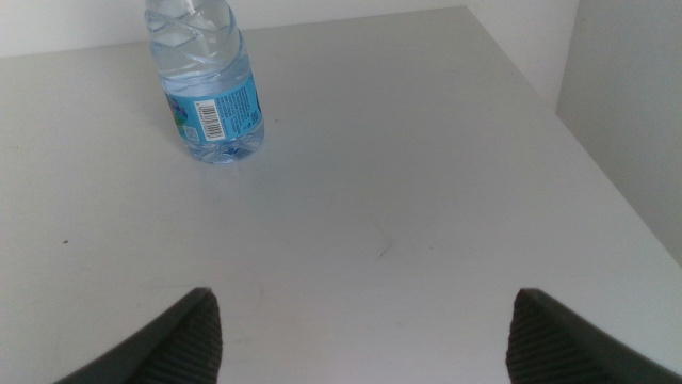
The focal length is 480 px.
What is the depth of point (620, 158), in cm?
59.0
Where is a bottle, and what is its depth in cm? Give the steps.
Pixel: (199, 57)
Edges: (163, 89), (249, 61)
Size in pixels = sqrt((249 - 163)^2 + (89 - 61)^2) = 90 px
Physical size: about 6.4 cm
Depth = focal length * physical size / size in pixels = 480 * 6.4 / 90 = 34.1 cm
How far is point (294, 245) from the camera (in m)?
0.305
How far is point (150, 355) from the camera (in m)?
0.084
